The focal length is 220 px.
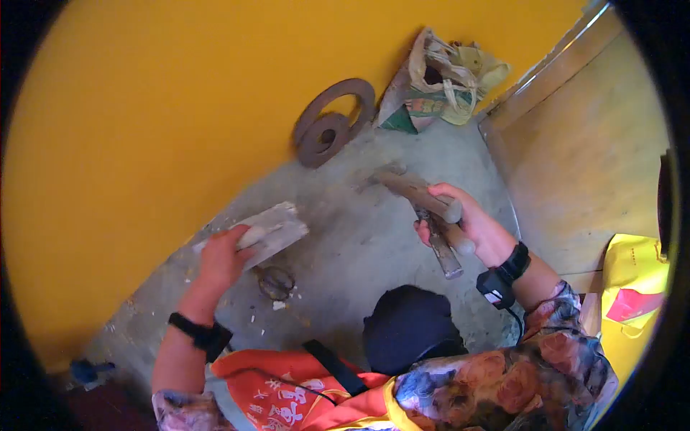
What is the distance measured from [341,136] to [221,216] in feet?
1.40

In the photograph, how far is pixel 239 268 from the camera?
0.33m

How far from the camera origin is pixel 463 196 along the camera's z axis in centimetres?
28.4

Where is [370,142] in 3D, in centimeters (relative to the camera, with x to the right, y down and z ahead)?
(10.6, -21.1, 71.2)

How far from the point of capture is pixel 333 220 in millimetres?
647

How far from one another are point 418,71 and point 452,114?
1.353 feet

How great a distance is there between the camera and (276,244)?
1.391 ft

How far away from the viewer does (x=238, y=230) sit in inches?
13.78

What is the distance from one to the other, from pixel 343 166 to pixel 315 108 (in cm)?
24.5

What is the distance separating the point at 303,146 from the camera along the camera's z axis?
0.54 metres

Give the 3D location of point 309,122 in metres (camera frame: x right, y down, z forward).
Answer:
(-0.069, -0.193, 0.489)

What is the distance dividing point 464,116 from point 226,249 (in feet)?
2.94

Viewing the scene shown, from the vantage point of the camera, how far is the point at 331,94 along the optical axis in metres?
0.48

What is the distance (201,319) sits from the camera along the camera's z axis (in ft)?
0.74

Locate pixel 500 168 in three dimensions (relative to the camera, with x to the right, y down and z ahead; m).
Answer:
(0.692, -0.158, 0.756)

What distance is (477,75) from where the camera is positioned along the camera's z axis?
0.54 m

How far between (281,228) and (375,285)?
34.0 centimetres
